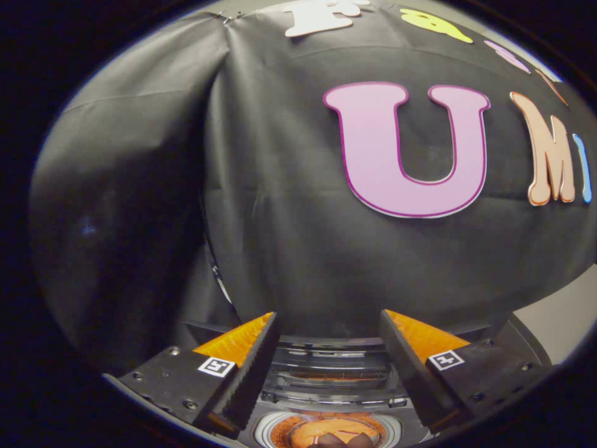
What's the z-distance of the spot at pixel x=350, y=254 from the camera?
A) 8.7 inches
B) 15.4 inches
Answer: B)
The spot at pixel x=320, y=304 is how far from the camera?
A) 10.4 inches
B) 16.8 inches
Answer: B)
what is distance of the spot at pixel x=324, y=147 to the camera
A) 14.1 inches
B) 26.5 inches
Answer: A)
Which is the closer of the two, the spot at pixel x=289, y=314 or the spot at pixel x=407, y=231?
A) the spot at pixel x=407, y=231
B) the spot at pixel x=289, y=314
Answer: A)
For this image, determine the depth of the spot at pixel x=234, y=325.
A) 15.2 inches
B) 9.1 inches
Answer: A)
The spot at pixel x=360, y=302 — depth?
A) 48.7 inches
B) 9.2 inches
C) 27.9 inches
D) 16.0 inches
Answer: D)
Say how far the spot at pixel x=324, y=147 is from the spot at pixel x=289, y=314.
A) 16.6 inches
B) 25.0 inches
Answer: A)
